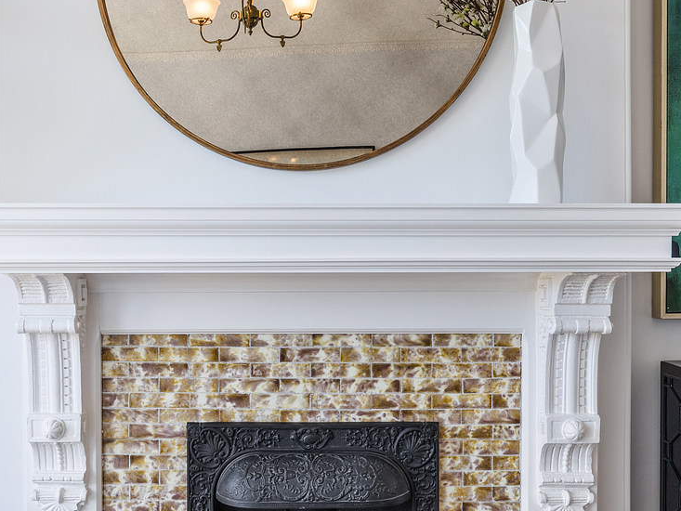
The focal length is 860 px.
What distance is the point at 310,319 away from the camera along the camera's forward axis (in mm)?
2095

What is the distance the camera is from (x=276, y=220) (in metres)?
1.83

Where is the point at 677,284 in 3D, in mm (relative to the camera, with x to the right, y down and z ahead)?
(948, 85, 2456)

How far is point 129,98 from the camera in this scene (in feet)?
6.97

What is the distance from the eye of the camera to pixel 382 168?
2.14 meters

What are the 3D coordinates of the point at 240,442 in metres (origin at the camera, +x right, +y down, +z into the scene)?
(-0.25, 0.46, 2.07)

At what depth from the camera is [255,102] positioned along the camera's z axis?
2114 mm

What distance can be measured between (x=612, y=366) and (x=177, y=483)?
116 centimetres

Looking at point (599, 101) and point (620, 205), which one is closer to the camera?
point (620, 205)

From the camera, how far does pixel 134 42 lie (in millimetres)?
2109

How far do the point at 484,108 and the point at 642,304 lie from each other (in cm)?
80

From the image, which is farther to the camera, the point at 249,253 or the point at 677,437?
the point at 677,437

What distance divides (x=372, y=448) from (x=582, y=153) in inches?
35.7

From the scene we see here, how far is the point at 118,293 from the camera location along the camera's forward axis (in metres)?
2.07

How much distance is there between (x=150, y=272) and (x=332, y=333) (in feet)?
1.58

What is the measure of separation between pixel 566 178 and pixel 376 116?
509mm

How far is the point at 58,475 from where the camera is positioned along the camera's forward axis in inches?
78.8

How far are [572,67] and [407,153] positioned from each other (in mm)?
478

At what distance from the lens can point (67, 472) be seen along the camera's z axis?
2.00 m

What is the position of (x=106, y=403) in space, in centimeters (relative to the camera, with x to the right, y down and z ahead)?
(-58, 36, 207)

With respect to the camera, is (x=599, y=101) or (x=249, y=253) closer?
(x=249, y=253)
